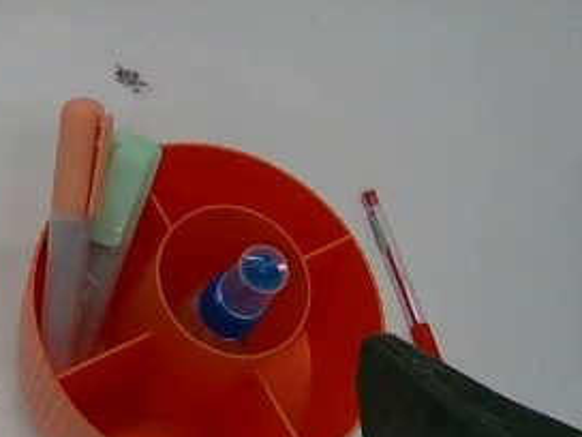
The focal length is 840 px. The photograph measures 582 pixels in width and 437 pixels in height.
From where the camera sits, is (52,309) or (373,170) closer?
(52,309)

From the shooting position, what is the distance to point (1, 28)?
463 mm

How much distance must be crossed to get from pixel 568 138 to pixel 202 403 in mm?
357

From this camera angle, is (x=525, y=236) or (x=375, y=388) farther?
(x=525, y=236)

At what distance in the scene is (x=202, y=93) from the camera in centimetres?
49.6

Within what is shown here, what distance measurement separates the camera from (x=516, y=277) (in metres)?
0.52

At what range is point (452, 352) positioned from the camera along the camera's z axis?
1.576ft

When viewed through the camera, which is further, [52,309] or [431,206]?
[431,206]

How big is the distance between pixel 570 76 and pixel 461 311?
21.9cm

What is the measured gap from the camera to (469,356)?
0.48 metres

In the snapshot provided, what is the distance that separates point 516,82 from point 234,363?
37.1cm

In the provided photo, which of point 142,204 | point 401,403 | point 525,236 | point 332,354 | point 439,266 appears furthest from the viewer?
point 525,236

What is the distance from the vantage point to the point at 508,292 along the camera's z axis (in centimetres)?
51.5

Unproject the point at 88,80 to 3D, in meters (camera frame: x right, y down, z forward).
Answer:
(-0.115, -0.079, 0.470)

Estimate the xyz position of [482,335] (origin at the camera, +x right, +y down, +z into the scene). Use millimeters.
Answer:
(105, 66, 494)

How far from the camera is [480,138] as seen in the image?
1.853 ft

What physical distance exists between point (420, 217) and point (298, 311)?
0.697 ft

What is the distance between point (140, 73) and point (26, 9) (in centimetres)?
7.7

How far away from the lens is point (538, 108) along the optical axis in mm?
597

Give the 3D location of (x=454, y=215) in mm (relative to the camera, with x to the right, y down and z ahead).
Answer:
(95, -1, 527)

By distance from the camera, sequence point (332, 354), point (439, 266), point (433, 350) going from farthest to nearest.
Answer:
point (439, 266), point (433, 350), point (332, 354)

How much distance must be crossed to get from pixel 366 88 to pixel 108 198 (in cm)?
26.3

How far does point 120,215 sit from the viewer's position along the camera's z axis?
1.068 feet
